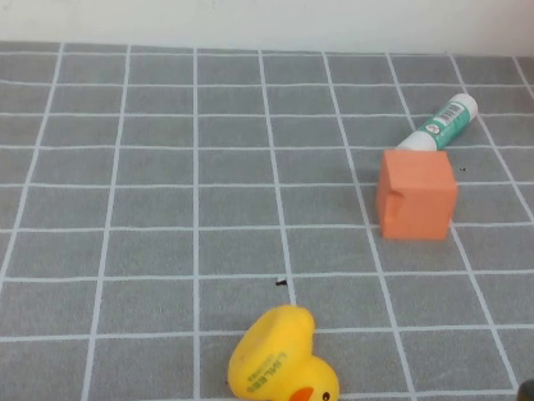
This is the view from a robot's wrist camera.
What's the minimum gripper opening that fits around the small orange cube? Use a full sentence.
The small orange cube is approximately 1.7 inches in width.

